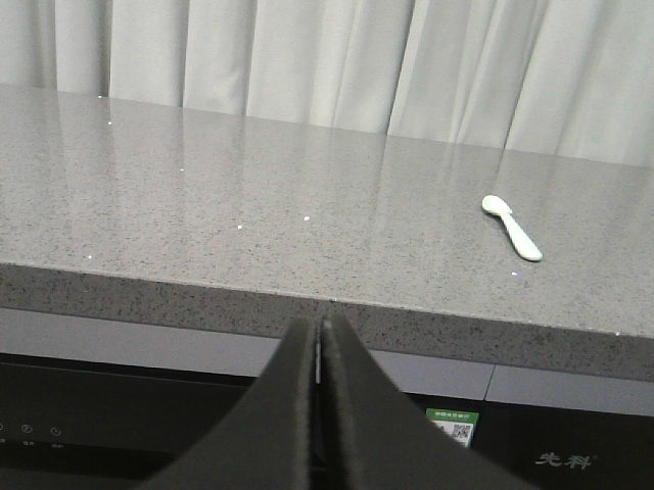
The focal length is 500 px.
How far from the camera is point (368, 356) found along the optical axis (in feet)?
0.323

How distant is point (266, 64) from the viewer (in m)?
0.931

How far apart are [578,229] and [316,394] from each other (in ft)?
1.892

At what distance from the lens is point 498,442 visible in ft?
1.460

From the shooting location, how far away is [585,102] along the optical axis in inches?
37.85

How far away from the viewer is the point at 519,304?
40.6 centimetres

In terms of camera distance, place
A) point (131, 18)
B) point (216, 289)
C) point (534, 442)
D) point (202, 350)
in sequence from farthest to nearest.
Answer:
point (131, 18) > point (534, 442) > point (202, 350) > point (216, 289)

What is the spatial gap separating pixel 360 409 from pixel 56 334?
386 mm

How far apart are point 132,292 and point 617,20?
3.095ft

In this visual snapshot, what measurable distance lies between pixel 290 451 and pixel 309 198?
20.22 inches

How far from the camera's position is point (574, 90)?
3.060 ft

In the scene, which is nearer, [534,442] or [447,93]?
[534,442]

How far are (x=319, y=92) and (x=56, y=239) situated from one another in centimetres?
64.3

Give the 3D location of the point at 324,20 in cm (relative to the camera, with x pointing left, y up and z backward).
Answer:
(-1.8, 36.3, -91.6)

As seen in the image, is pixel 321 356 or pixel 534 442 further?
pixel 534 442

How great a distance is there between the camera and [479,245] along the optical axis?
0.511 metres

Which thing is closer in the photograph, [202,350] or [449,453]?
[449,453]

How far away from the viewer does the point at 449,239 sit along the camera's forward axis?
1.694 feet

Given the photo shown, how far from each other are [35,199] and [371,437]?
1.615 feet

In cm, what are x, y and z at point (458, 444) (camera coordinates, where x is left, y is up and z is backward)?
(-1.9, -3.0, -7.0)

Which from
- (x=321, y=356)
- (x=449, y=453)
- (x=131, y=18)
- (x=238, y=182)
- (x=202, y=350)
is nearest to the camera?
(x=449, y=453)

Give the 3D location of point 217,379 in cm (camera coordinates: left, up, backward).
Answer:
(7.9, -12.5, -42.0)

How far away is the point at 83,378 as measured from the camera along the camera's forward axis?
16.44 inches
